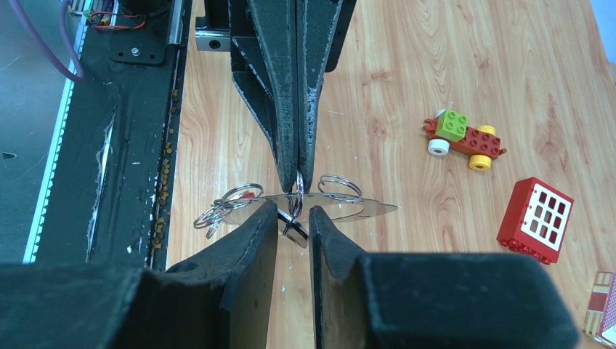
what depth is pixel (520, 165) at
(Unit: millimeters) Leave out the unit. Answer: 462
Report the depth value at pixel (530, 41). (Unit: millimeters) Leave out the unit. Answer: 529
Say how far pixel (530, 41) is from pixel (415, 186). (Unit: millimeters) Leave out the unit. Answer: 353
